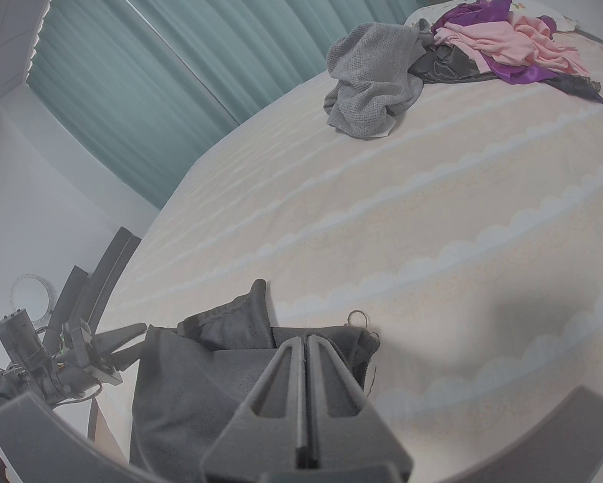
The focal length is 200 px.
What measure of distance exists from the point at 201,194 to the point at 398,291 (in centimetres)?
59.2

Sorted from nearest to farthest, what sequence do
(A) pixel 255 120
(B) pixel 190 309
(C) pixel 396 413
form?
1. (C) pixel 396 413
2. (B) pixel 190 309
3. (A) pixel 255 120

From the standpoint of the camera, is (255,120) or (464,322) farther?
(255,120)

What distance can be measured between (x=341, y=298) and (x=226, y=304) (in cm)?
12.4

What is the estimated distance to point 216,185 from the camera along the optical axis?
50.7 cm

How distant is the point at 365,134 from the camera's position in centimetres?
22.6

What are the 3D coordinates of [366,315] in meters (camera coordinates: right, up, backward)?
(0.043, -0.049, -0.125)

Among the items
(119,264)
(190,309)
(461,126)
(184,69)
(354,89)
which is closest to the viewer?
(461,126)

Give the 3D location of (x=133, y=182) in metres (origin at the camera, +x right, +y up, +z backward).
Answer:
(-1.925, 0.673, -1.808)

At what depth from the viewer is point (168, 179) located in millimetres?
1822

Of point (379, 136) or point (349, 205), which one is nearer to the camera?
point (349, 205)

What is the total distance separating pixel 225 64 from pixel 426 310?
5.437 feet

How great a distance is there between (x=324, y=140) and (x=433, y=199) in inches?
8.53

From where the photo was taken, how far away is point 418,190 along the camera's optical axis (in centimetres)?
15.4

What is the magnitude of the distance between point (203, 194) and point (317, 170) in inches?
16.51

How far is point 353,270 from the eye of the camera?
14.9cm

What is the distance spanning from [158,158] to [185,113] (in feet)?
2.03

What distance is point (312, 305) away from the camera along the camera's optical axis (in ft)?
0.49

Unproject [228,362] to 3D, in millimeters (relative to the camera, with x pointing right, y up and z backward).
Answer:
(-58, -97, -139)

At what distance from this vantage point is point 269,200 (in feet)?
0.92

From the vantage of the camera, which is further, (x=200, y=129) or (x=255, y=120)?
(x=200, y=129)

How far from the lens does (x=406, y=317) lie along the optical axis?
0.11 m

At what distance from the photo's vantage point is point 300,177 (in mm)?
271
